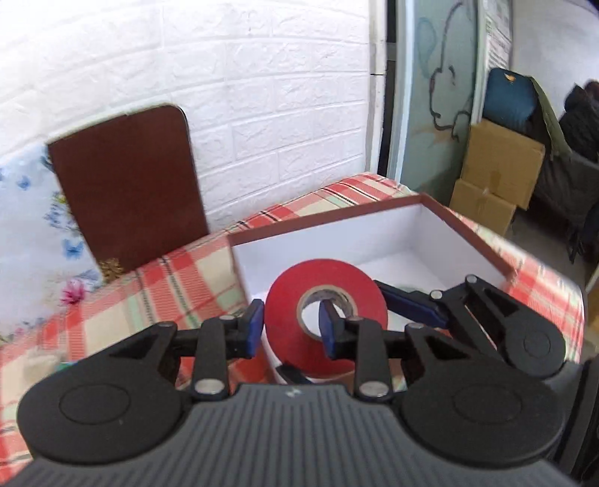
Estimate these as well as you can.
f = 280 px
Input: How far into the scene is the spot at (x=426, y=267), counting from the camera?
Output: 15.2 inches.
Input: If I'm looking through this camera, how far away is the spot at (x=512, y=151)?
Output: 33.9 inches.
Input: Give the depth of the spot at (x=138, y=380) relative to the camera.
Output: 2.2 inches.
